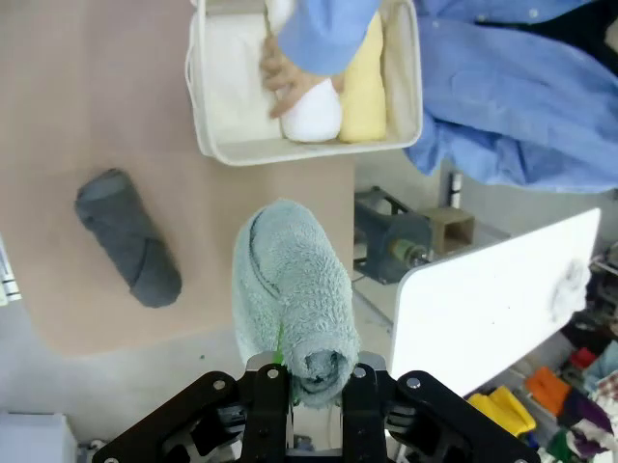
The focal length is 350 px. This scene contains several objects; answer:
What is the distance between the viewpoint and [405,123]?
46.8 centimetres

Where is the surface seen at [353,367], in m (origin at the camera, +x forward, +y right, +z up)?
(0.106, 0.014, -0.040)

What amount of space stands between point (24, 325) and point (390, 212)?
6.181 ft

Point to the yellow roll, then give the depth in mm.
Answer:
[366,92], 469 mm

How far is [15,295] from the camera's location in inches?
21.39

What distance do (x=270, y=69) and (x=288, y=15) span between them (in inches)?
3.09

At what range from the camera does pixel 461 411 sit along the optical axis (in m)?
0.08

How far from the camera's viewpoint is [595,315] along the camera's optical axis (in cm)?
311.6

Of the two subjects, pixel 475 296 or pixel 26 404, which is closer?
pixel 475 296

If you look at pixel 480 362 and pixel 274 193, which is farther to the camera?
pixel 480 362

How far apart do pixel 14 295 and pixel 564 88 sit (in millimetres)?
1021

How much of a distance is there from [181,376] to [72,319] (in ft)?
4.26

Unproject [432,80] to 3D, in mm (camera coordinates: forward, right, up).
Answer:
(513, 201, 262)

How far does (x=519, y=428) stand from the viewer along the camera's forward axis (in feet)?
7.29

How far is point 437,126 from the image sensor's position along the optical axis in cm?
58.8

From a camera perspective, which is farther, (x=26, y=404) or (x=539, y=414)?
(x=539, y=414)

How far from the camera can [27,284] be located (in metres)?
0.43

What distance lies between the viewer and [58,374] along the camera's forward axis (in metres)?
1.34
